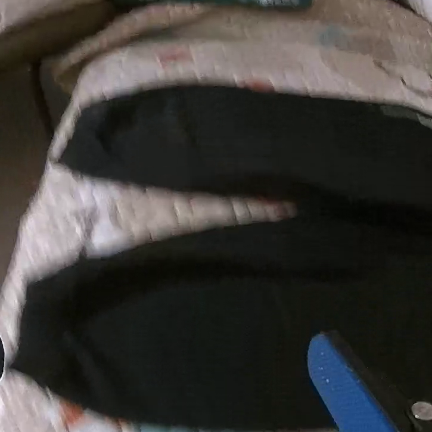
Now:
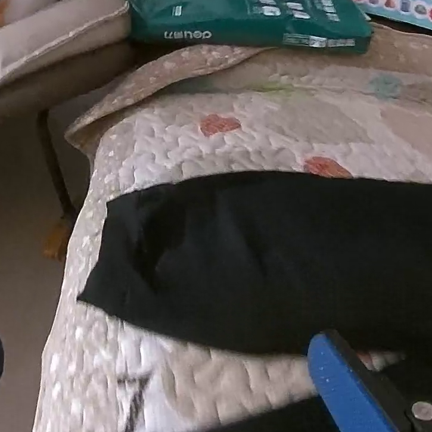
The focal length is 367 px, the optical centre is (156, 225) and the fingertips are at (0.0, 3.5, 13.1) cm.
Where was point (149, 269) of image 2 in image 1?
[106, 140]
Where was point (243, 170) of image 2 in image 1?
[190, 85]
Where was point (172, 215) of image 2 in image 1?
[129, 110]
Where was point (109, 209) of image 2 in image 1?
[82, 112]
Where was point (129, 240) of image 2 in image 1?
[93, 125]
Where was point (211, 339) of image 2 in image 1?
[150, 181]
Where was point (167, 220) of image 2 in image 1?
[124, 113]
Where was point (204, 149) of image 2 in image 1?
[160, 74]
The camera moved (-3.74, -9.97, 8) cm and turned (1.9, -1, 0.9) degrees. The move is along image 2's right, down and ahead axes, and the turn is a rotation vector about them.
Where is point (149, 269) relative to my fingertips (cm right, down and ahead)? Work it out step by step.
In image 1: (106, 140)
Lens distortion: small
Without the rotation = (106, 140) rotated by (-1.9, 1, -0.9) degrees = (112, 154)
Disparity in y = 154 - 269 = -115 px
Pixels from centre = 154 - 225 = -71 px
Depth = (focal length · move down - pixels from centre · move ahead) / disparity = (367 · (-9.97) - (-71) · 8) / (-115) = (-3658.99 - (-568)) / (-115) = -3090.99 / (-115) = 26.9 cm
Right of the camera = (x - centre x) · depth / focal length = (149 - 156) · 26.9 / 367 = -0.5 cm
Down from the camera = (y - centre y) · depth / focal length = (269 - 225) · 26.9 / 367 = 3.2 cm
From the fingertips = (right, down, depth) - fingertips = (-0.5, 3.2, 26.9) - (0.0, 3.5, 13.1) = (-0.5, -0.3, 13.8) cm
Between the fingers? no
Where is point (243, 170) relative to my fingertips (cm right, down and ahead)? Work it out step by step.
In image 1: (190, 85)
Lens distortion: too large to triangulate
Depth by eye ≈ 33.2 cm
Right of the camera ≈ 8.1 cm
Down from the camera ≈ -5.1 cm
From the fingertips = (right, down, depth) - fingertips = (8.1, -5.1, 33.2) - (0.0, 3.5, 13.1) = (8.1, -8.6, 20.1) cm
Between the fingers? no
